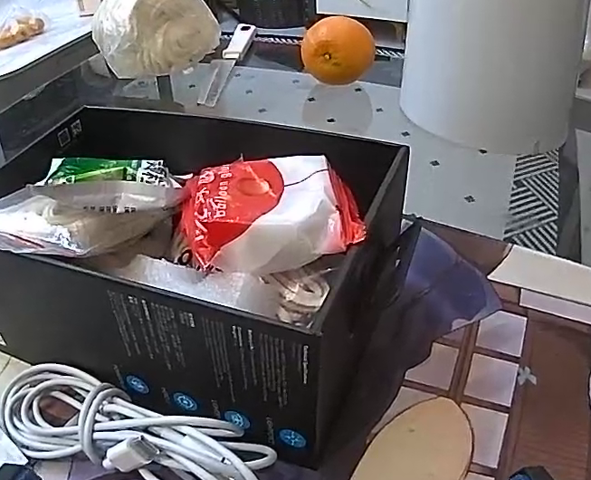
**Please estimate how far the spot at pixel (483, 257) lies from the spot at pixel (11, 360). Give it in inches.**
9.9 inches.

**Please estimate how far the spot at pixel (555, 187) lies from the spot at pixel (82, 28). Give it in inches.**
41.0 inches.

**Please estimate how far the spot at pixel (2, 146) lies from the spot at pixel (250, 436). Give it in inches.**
14.9 inches.

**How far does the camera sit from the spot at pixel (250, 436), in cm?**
19.5 centimetres.

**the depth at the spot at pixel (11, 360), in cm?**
23.8 centimetres.

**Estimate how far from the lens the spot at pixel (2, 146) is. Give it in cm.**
43.9 centimetres.

